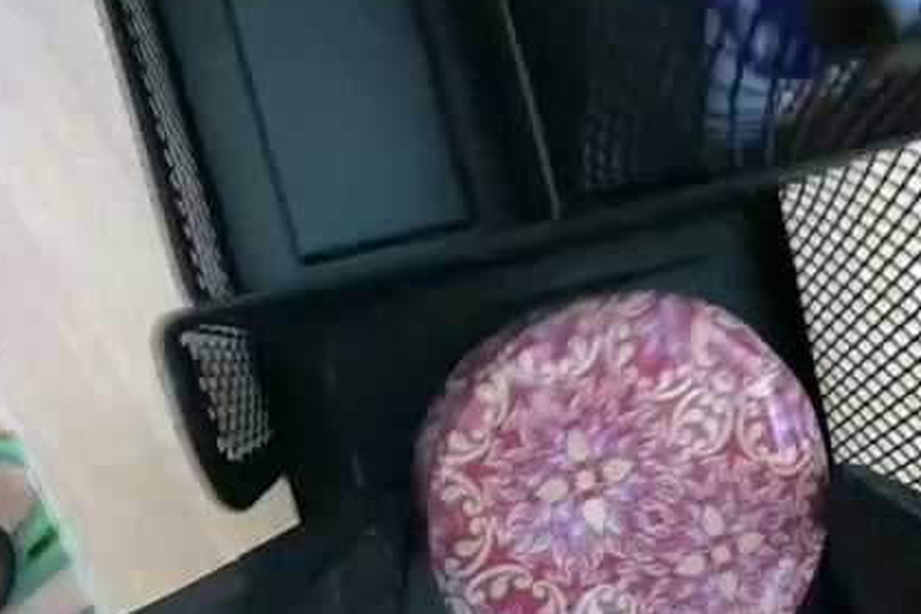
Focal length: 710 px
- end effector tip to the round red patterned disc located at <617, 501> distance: 12 mm
